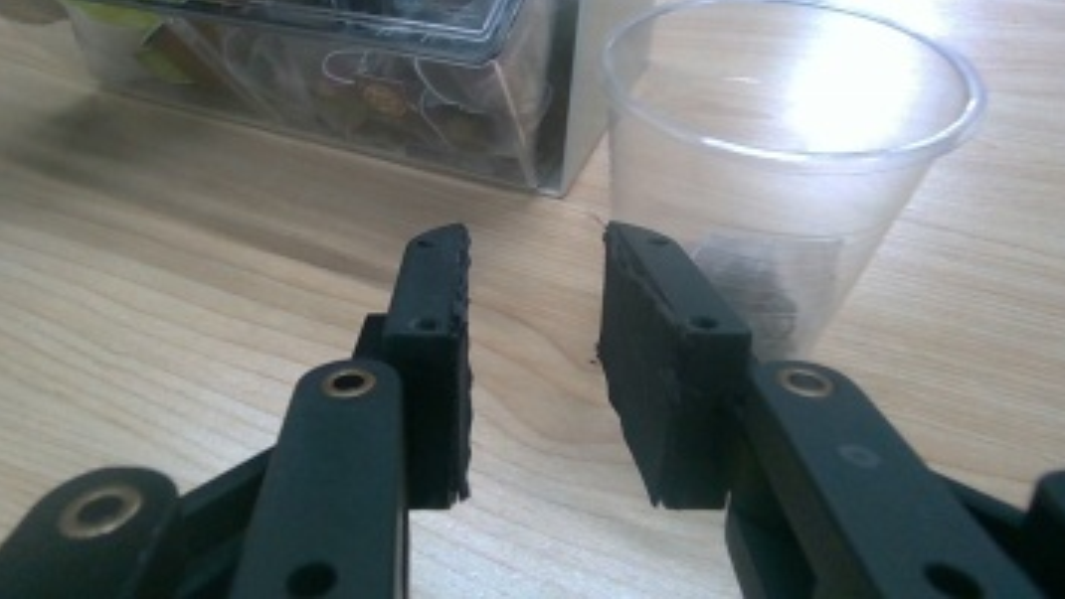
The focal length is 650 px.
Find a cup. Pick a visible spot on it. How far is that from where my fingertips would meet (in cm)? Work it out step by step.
Where the fingertips would meet: at (533, 278), depth ≈ 11.2 cm
Cup: at (792, 105), depth ≈ 15.1 cm
Ahead = object depth - fingertip depth = 15.1 - 11.2 = 3.9 cm
Right of the fingertips ≈ 6.4 cm
Down from the fingertips ≈ -3.8 cm
Total distance = sqrt(ahead^2 + right^2 + down^2) = sqrt(3.9^2 + 6.4^2 + (-3.8)^2) = 8.4 cm
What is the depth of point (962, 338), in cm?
18.9
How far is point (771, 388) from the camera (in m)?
0.070
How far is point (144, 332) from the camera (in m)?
0.210
